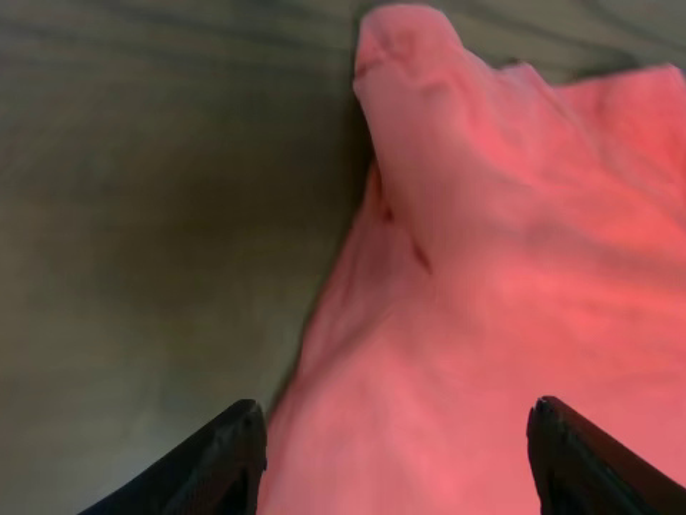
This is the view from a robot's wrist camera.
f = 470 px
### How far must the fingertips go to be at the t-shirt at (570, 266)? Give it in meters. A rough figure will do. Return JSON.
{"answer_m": 0.14}

